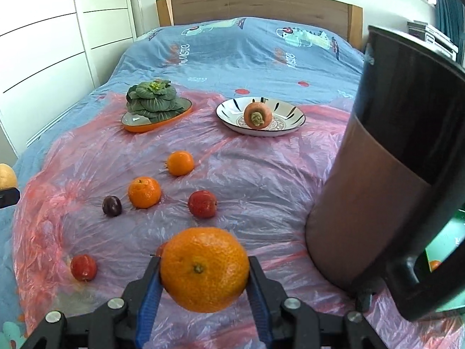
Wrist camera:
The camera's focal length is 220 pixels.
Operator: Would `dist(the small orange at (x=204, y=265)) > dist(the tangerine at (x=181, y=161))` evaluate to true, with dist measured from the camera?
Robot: no
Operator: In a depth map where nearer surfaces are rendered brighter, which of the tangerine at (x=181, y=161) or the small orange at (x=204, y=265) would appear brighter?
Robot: the small orange
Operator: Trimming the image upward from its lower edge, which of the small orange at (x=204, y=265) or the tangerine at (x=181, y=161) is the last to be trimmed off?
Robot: the tangerine
